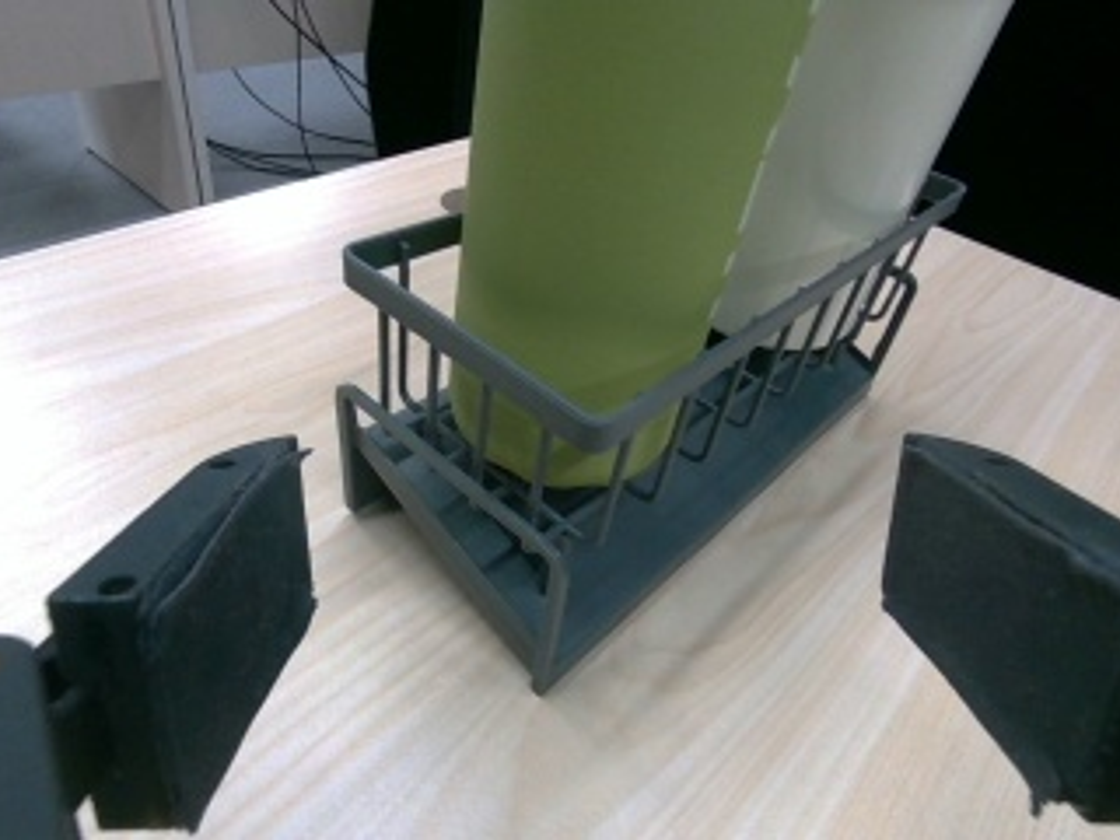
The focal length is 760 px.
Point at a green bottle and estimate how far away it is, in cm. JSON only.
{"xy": [628, 103], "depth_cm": 14.7}
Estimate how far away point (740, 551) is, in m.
0.27
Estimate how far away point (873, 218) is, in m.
0.26
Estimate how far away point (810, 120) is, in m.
0.23
